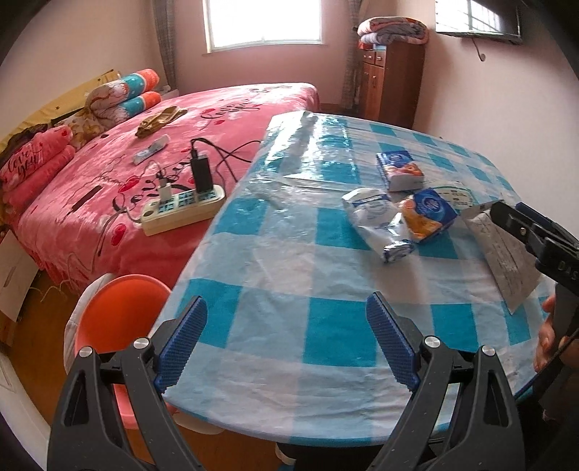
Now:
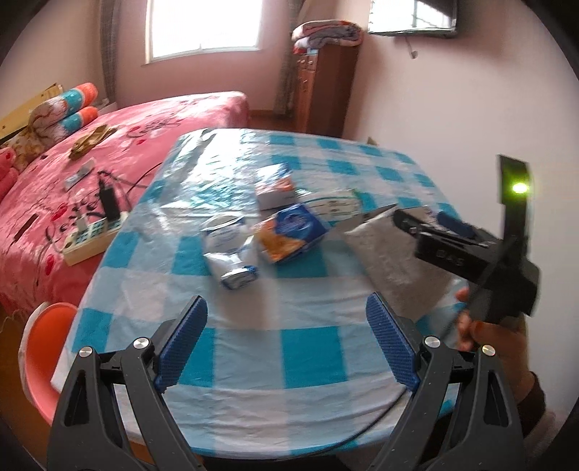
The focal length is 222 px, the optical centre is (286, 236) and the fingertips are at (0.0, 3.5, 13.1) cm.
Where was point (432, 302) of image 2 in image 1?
[528, 290]
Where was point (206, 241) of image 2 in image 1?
[355, 212]
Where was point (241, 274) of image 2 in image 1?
[402, 247]
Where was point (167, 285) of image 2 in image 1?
[314, 256]
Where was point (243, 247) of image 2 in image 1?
[395, 222]
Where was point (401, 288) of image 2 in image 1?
[510, 274]
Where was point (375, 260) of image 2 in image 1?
[492, 247]
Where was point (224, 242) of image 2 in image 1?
[376, 215]
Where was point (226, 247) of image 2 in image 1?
[379, 221]
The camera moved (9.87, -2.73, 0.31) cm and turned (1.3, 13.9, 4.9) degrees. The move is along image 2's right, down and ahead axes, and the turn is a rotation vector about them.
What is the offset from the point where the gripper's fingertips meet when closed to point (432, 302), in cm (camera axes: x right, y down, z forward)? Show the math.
Match in image 1: (528, 290)
Lens distortion: significant, but it mostly cancels in the depth
With the camera's turn undone = (528, 290) rotated by (-1.3, -13.9, -4.9) degrees = (437, 270)
Shift in y = 270 - 302 = -32 px
Pixels from centre = 270 - 236 = 34 px
Depth = (focal length · move down - pixels from centre · move ahead) / shift = (222 · (-2.73) - 34 · 0.31) / (-32) = (-606.06 - 10.54) / (-32) = -616.6 / (-32) = 19.3 cm
Right of the camera ≈ 15.7 cm
Down from the camera ≈ 7.0 cm
From the fingertips = (right, down, depth) - fingertips = (15.7, 7.0, 19.3) - (0.0, 3.5, 13.1) = (15.7, 3.5, 6.2) cm
Between the fingers? no
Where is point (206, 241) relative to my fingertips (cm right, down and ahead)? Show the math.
Match in image 1: (355, 212)
Lens distortion: too large to triangulate
Estimated depth ≈ 22.3 cm
Right of the camera ≈ -8.4 cm
Down from the camera ≈ 0.5 cm
From the fingertips = (right, down, depth) - fingertips = (-8.4, 0.5, 22.3) - (0.0, 3.5, 13.1) = (-8.4, -3.0, 9.2) cm
Between the fingers? no
